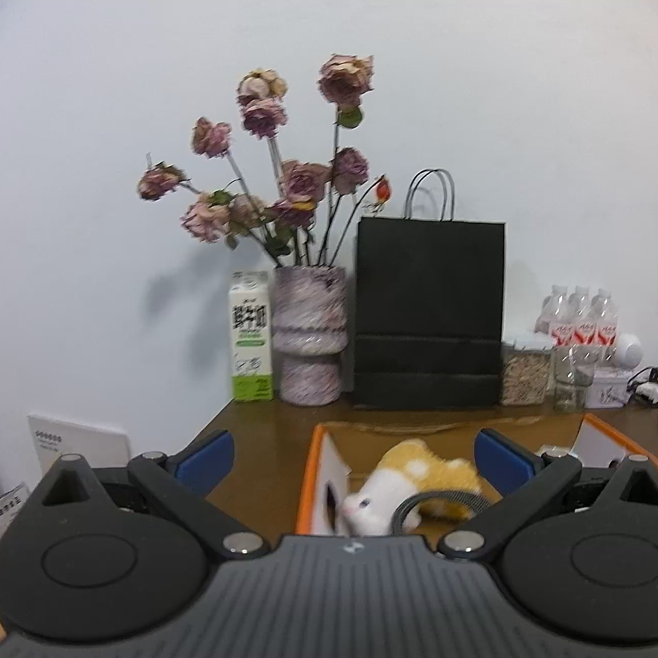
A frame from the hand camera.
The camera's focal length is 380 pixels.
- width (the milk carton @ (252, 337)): 0.073 m.
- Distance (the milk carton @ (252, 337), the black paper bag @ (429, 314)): 0.308 m.
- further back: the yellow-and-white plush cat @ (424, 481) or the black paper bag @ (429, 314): The black paper bag.
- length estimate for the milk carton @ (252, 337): 0.235 m.
